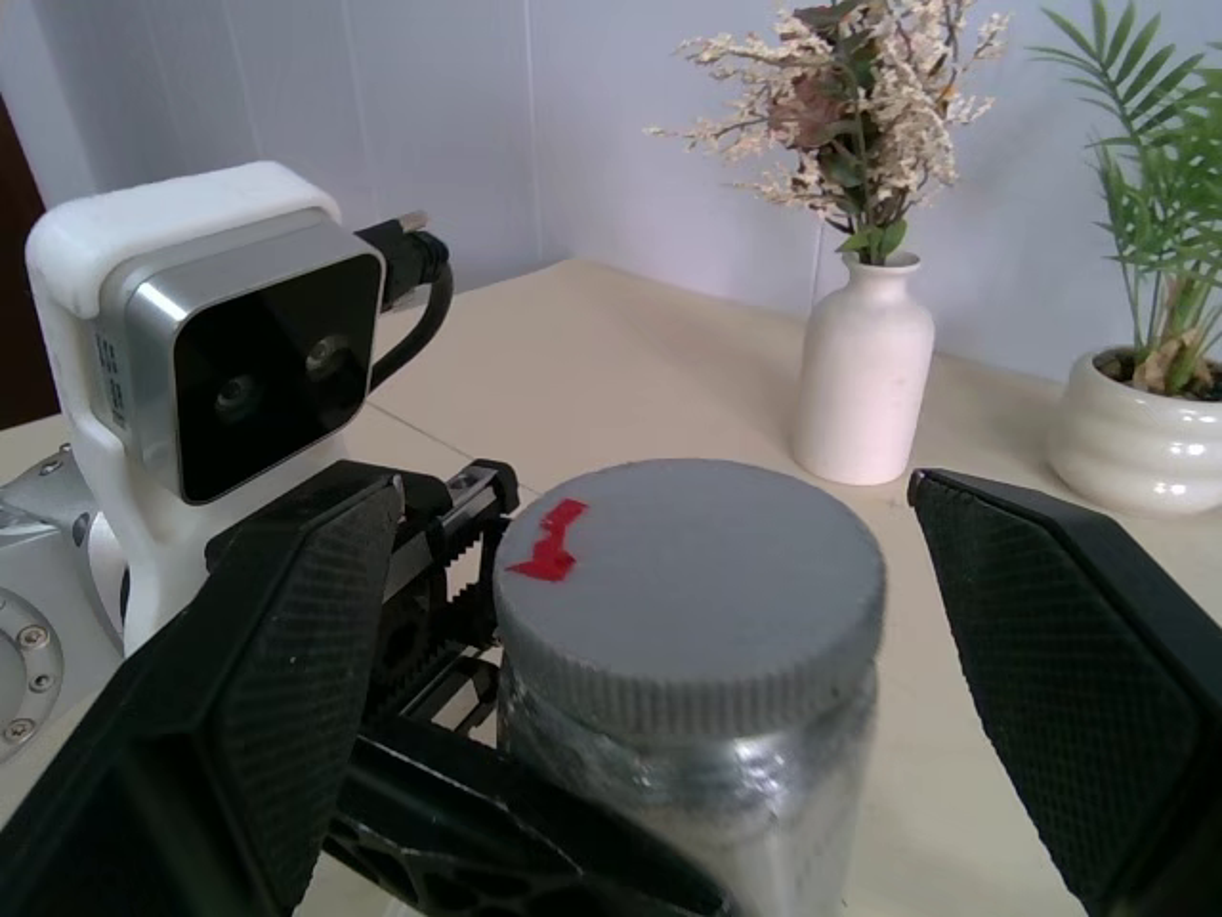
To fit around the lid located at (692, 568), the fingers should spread 1.7 in.
